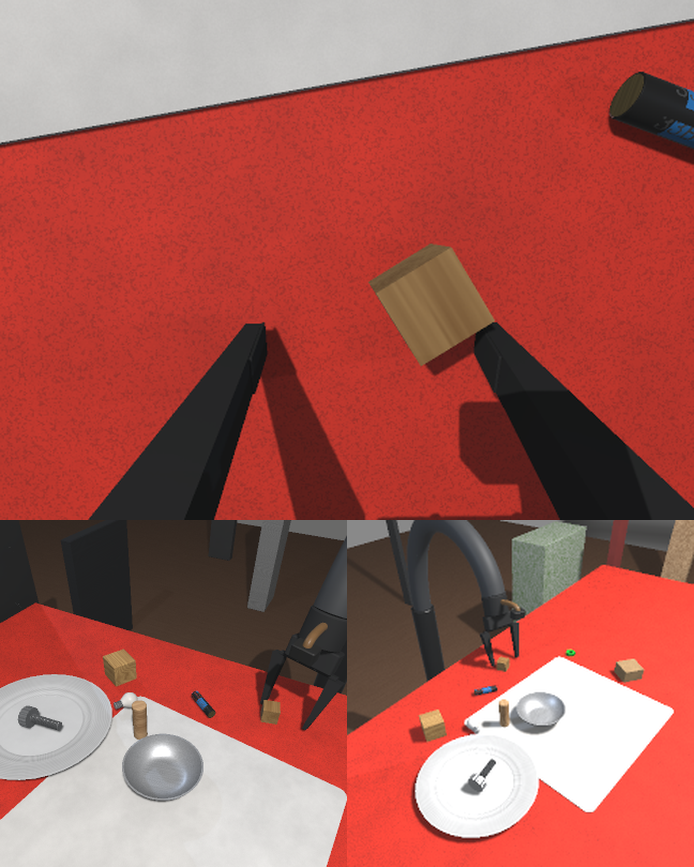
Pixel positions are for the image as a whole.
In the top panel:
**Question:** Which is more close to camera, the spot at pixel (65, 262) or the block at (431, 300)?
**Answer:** block at (431, 300)

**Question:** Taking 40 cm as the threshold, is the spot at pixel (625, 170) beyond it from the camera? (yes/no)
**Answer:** no

